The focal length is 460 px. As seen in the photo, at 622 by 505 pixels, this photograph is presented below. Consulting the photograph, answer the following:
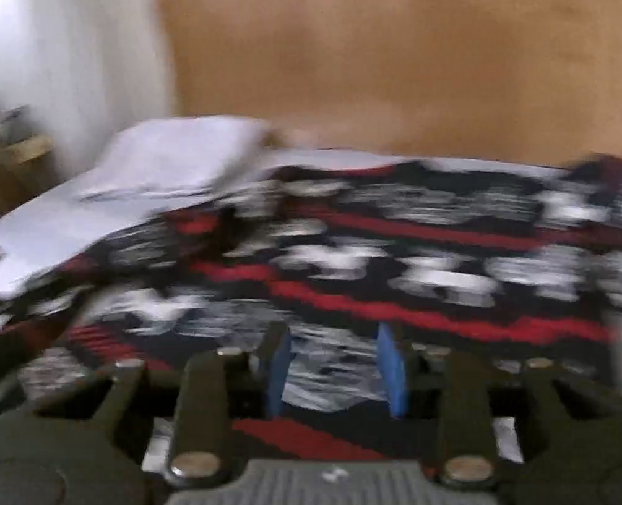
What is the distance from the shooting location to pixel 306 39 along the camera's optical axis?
603 millimetres

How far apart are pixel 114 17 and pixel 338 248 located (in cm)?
71.0

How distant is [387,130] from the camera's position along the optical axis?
614mm

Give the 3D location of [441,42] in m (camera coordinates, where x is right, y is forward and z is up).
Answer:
(0.161, 0.512, 0.259)

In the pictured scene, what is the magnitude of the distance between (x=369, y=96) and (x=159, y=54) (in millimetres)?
412

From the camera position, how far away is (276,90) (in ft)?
2.210

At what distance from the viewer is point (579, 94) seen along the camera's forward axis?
0.450 metres

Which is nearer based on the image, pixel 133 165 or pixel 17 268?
pixel 17 268

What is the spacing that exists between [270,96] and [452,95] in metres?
0.286

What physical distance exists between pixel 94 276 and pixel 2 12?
75.5 centimetres

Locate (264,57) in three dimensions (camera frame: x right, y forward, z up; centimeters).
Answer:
(-7.2, 65.0, 29.5)

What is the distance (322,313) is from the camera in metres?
0.317

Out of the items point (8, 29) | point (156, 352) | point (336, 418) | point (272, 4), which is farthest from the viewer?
point (8, 29)

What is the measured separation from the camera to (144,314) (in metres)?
0.339

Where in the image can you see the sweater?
(405, 259)

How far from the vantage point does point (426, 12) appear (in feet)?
1.641

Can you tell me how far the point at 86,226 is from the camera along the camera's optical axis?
0.534 meters
